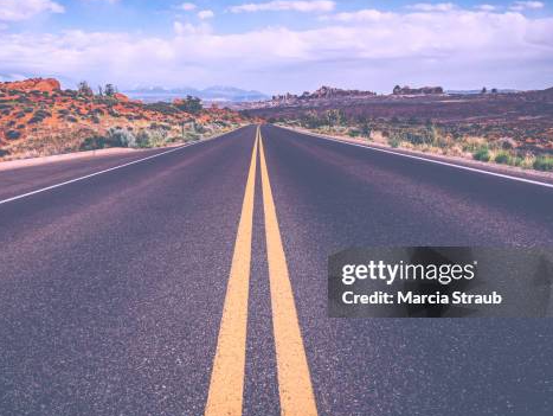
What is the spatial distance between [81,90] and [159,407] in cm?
7991

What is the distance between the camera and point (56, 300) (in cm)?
290

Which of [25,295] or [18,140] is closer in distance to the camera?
[25,295]

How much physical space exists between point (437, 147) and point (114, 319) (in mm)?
18142

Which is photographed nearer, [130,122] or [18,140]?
[18,140]

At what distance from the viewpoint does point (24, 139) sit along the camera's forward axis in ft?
104

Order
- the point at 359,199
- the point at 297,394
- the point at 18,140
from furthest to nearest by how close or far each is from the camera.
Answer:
the point at 18,140 → the point at 359,199 → the point at 297,394

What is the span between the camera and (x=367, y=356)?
86.9 inches

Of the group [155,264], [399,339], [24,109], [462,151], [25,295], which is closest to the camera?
[399,339]

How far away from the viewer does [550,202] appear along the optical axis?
20.2ft

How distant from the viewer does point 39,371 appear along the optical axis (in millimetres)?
2064

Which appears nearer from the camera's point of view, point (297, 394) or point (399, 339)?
point (297, 394)

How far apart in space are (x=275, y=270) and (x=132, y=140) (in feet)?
82.3

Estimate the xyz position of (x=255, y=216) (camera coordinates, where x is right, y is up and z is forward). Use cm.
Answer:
(-31, -11, 555)

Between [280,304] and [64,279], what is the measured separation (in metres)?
1.93

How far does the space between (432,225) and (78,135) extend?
113 ft

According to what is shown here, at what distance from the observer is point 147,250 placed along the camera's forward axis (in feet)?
13.2

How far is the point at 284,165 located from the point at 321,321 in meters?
10.0

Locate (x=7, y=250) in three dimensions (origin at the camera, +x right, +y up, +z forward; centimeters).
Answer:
(-294, -46, 417)

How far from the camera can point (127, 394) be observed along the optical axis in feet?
6.19

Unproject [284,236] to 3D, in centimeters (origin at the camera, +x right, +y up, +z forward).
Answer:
(9, -32, 450)

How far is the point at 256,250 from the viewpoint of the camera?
3.99 meters

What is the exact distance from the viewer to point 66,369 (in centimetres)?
208
